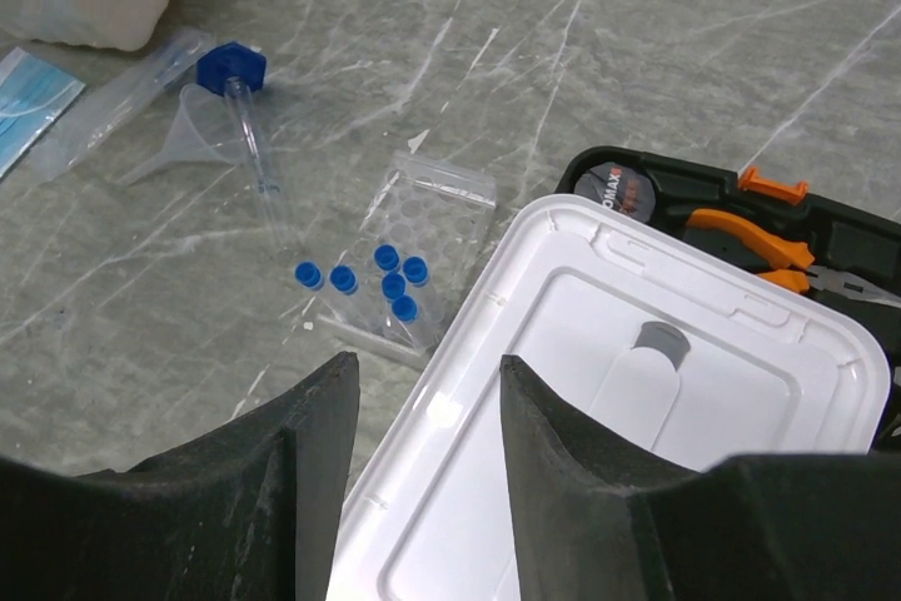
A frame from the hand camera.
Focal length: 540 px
[request] In 'from the camera, the blue-capped test tube at [417, 272] is on the ___ of the white lid at [775, 388]', which option is incorrect, right or left?
[A] right
[B] left
[reply] [A]
[request] Nudge the white lid at [775, 388] a little leftward in the picture: are the blue-capped test tube at [417, 272] and the white lid at [775, 388] then further apart or closer together?
[A] closer together
[B] further apart
[reply] [A]
